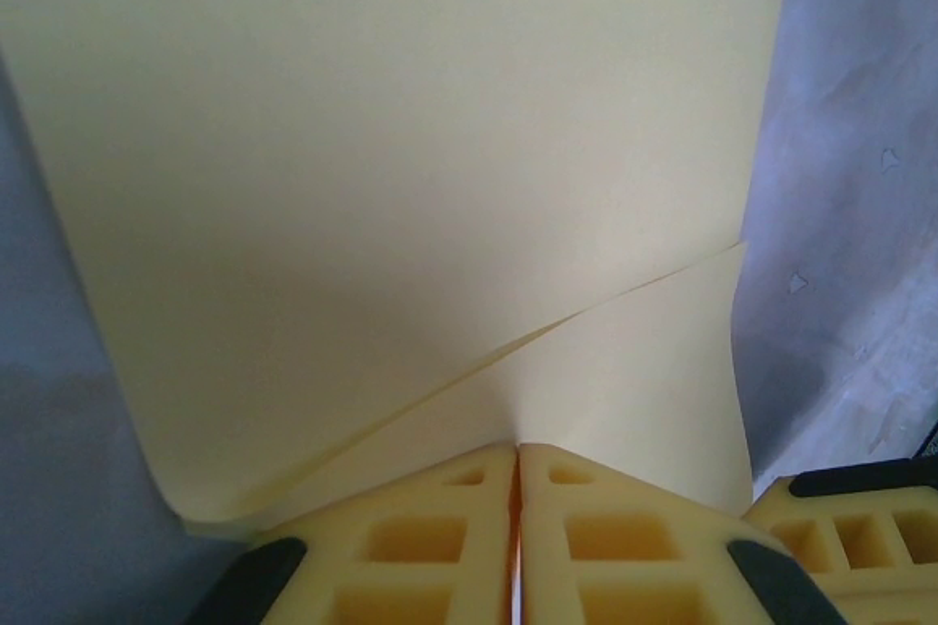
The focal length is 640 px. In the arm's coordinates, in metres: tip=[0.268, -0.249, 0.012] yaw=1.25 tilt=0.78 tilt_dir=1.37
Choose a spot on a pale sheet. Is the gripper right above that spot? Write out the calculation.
Pale sheet: at (376, 110)
Spot straight below the gripper: (508, 471)
Error right in the picture ≈ -0.018 m
Error up in the picture ≈ 0.055 m
Picture right, in the arm's axes = (cos(yaw), sin(yaw)) = (cos(1.25), sin(1.25)) = (0.315, 0.949)
Picture up, in the arm's axes = (-sin(yaw), cos(yaw)) = (-0.949, 0.315)
Move = error right × picture right + error up × picture up = -0.018 × (0.315, 0.949) + 0.055 × (-0.949, 0.315) = (-0.058, 0.000) m
New position = tip + move = (0.268, -0.249) + (-0.058, 0.000) = (0.210, -0.249) m
Length of the move = √((-0.058)² + 0.000²) = 0.058 m
Lined up (within 0.02 m)? 0.058 ≥ 0.02, so no
